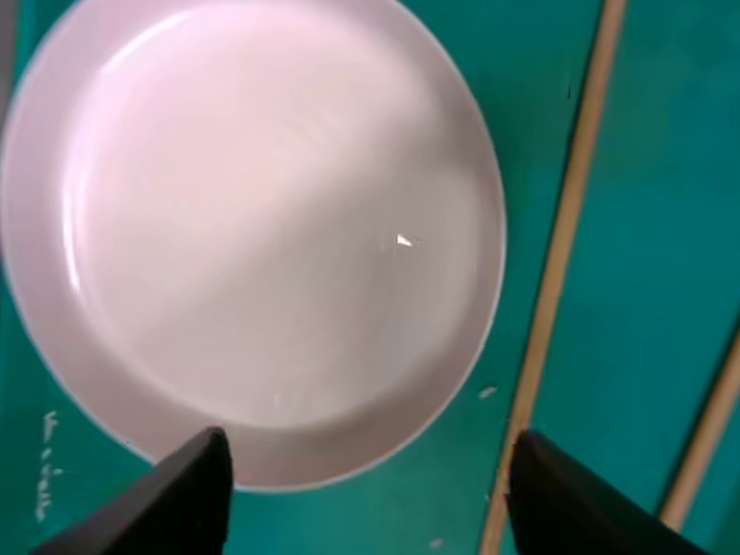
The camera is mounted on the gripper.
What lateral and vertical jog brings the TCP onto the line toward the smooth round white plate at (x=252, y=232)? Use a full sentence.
The gripper is lined up with the smooth round white plate at (x=252, y=232) once it moves 1.8 in left and 0.3 in up.
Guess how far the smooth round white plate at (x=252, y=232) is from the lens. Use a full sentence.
From the lens, the smooth round white plate at (x=252, y=232) is about 7.4 in away.
